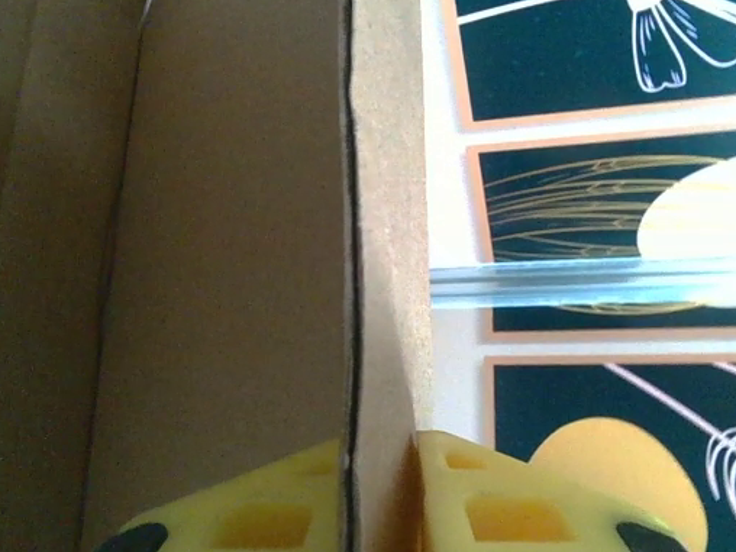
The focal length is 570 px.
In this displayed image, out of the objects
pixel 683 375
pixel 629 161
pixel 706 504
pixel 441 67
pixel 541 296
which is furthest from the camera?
pixel 541 296

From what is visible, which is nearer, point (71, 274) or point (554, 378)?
point (71, 274)

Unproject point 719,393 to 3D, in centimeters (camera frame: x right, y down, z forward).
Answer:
(38.3, 12.8, 61.9)

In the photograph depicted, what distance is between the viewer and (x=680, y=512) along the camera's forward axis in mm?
578

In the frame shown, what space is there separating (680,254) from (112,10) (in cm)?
65.0

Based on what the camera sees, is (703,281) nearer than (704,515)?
No

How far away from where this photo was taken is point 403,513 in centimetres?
8.2

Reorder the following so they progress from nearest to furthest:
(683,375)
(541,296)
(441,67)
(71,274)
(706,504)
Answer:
(71,274) < (441,67) < (706,504) < (683,375) < (541,296)

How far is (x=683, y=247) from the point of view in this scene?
0.65 meters

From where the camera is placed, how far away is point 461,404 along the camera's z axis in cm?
68.4

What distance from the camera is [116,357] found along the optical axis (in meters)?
0.20

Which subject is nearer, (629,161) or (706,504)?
(629,161)

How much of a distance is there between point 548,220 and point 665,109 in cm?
18.4

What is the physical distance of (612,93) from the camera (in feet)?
1.53

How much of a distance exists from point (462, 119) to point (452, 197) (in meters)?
0.12

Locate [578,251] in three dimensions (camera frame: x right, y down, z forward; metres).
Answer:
(0.252, -0.030, 0.678)

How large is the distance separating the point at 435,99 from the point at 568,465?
41.6 centimetres

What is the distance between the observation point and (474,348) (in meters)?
0.71

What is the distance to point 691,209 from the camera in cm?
58.8

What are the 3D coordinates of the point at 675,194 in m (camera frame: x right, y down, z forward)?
(0.312, -0.082, 0.570)

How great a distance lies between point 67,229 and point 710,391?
65.7 cm

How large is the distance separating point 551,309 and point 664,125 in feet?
0.93

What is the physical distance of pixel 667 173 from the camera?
1.783ft
